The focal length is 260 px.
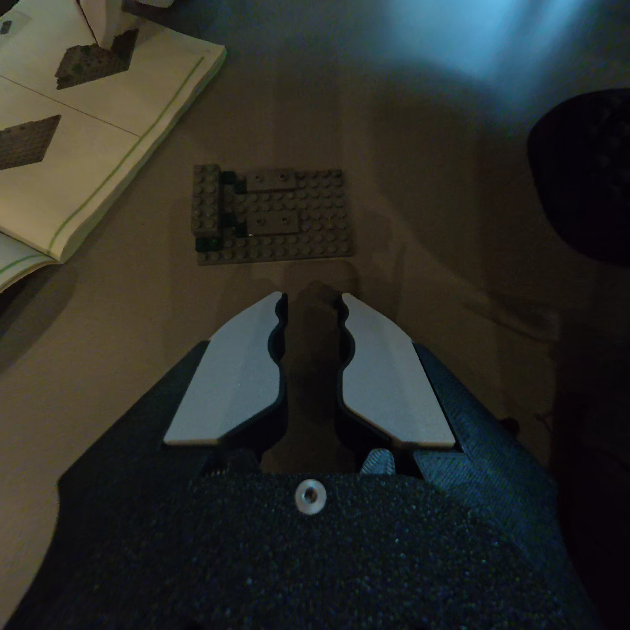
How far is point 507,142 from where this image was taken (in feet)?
0.632

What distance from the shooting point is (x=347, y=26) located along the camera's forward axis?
21.9 centimetres

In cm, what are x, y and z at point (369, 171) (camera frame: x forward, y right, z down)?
(18.6, 3.8, -10.1)

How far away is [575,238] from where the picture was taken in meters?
0.169

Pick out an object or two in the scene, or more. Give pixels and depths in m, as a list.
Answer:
- grey lego build (272, 215): 0.171 m
- table (409, 170): 0.187 m
- worktop (409, 204): 0.180 m

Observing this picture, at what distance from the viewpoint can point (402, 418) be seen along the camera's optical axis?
6.8 centimetres

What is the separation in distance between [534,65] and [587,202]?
13.8cm

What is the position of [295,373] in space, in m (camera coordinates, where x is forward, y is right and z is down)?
(0.153, -0.011, 0.034)

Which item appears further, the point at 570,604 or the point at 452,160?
the point at 452,160

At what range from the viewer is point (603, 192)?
161 mm

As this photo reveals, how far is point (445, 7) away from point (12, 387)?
420 millimetres

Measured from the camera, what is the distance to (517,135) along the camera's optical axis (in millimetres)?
194

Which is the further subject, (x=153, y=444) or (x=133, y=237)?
(x=133, y=237)

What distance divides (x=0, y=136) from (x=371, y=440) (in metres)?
0.302

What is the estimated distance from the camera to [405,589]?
1.54 inches

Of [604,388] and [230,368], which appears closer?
[230,368]

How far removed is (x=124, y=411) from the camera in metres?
0.146

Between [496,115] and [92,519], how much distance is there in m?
0.299
